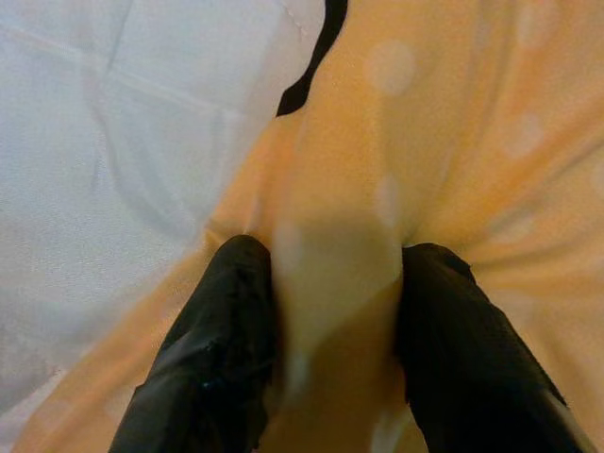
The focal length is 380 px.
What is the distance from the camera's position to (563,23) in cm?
8.7

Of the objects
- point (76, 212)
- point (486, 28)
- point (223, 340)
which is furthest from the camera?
point (76, 212)

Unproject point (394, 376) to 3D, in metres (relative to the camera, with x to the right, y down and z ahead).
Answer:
(0.020, 0.032, 0.081)

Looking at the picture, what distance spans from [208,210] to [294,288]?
3.9 centimetres

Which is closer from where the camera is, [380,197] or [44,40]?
[380,197]

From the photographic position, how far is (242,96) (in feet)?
0.33

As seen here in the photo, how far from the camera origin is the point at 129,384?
3.88 inches

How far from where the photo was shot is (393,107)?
0.07 meters

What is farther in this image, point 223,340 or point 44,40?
point 44,40

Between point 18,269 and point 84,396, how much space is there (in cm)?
3.8

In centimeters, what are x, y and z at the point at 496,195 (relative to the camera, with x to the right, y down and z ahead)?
(4.7, -0.7, 9.1)

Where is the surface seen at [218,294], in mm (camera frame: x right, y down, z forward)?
(-14, 12, 66)

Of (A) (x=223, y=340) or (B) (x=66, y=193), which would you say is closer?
(A) (x=223, y=340)

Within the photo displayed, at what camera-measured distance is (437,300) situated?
69 millimetres

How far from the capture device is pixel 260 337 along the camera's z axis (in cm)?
6.6

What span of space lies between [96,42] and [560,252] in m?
0.13

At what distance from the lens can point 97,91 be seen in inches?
3.93

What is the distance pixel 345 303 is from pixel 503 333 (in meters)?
0.03

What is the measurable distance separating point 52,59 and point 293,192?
0.249ft

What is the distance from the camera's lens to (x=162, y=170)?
0.335 ft

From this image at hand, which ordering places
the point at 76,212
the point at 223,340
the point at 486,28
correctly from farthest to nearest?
1. the point at 76,212
2. the point at 486,28
3. the point at 223,340

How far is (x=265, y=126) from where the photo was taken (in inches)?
3.93
